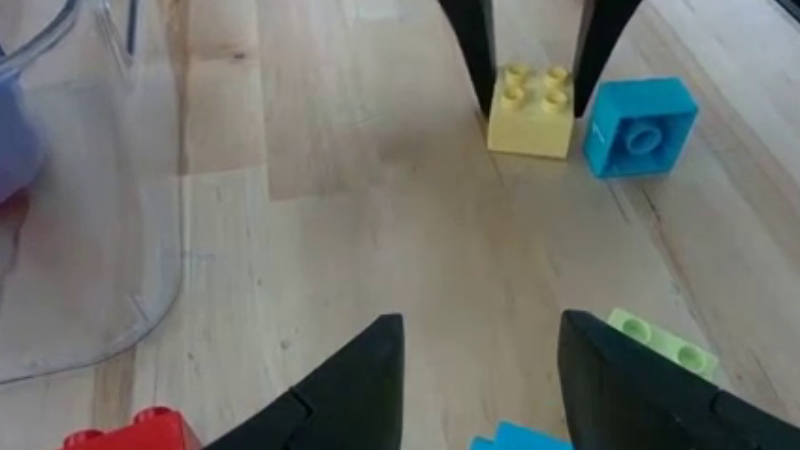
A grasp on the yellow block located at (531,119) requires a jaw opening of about 0.030 m.
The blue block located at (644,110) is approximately 0.038 m in width.
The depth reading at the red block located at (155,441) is 0.140 m.
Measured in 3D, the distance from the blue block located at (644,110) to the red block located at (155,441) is 0.185 m.
